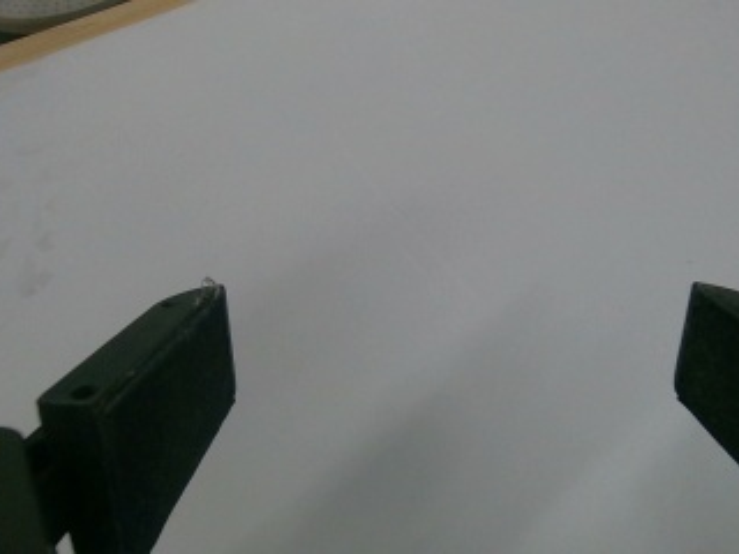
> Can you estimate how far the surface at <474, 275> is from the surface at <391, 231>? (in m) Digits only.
0.039
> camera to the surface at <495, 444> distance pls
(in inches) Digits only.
5.8
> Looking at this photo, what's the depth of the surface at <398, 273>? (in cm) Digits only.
18.8
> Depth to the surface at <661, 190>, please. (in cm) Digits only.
19.8
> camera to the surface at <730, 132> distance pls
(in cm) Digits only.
21.3
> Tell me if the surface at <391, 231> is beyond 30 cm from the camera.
no
